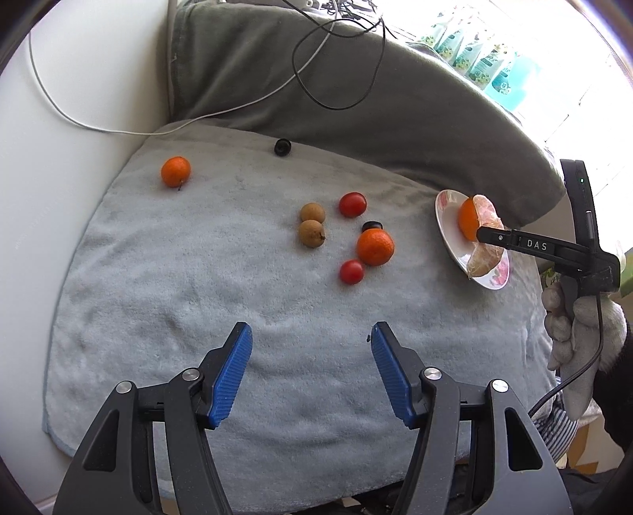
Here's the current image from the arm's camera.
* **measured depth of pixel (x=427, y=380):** 7 centimetres
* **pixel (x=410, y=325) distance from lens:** 25 centimetres
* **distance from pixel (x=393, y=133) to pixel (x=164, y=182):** 34 centimetres
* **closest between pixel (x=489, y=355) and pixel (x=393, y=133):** pixel (x=489, y=355)
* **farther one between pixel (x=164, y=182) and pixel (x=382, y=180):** pixel (x=382, y=180)
